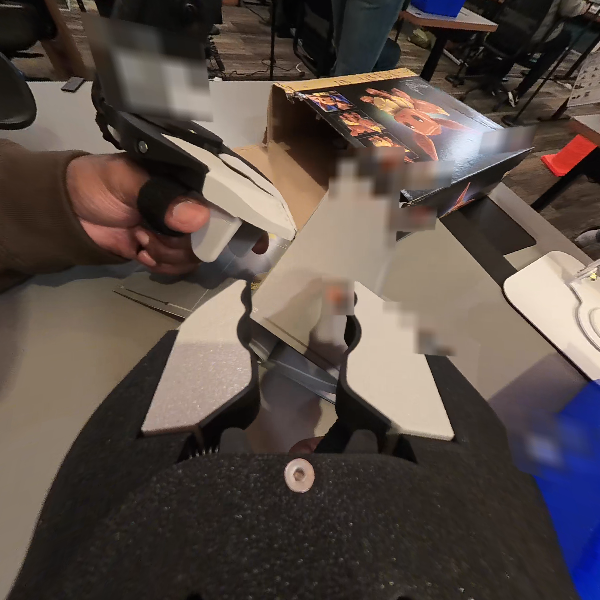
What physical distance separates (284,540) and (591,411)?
1.007ft

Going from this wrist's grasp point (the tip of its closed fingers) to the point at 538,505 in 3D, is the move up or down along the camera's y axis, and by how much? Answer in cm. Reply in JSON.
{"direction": "down", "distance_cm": 4.9}

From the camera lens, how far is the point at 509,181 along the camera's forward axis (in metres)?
2.094

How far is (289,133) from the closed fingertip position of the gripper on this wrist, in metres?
0.370

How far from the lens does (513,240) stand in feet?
1.205

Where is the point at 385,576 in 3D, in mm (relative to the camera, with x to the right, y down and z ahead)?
(13, 42, 39)

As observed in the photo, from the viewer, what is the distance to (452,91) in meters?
2.936

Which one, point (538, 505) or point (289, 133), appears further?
point (289, 133)

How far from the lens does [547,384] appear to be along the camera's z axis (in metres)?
0.255

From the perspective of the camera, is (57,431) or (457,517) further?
(57,431)

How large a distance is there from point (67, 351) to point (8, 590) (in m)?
0.139

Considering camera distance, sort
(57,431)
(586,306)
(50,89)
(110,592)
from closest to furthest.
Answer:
(110,592) → (57,431) → (586,306) → (50,89)

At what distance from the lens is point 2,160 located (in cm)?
16.6

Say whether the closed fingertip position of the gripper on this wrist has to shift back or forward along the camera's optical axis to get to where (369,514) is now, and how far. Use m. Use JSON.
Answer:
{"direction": "back", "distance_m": 0.099}

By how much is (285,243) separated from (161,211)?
151 mm

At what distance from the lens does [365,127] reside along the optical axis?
1.024 ft

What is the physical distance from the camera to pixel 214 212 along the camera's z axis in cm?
15.1

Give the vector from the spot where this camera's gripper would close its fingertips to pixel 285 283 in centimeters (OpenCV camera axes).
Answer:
(-0.8, -0.1, -0.1)

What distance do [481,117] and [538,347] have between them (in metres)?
0.352

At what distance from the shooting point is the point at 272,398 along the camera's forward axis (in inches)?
8.28

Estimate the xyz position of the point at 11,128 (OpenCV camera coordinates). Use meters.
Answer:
(-0.271, -0.161, 0.237)

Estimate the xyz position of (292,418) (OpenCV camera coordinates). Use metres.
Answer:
(-0.006, 0.096, 0.205)

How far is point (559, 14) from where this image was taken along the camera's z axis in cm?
222.4

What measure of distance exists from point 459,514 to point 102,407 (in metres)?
0.083

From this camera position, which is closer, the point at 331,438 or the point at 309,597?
the point at 309,597

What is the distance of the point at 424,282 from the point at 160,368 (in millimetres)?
298

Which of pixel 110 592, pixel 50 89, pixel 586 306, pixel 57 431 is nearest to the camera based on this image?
pixel 110 592
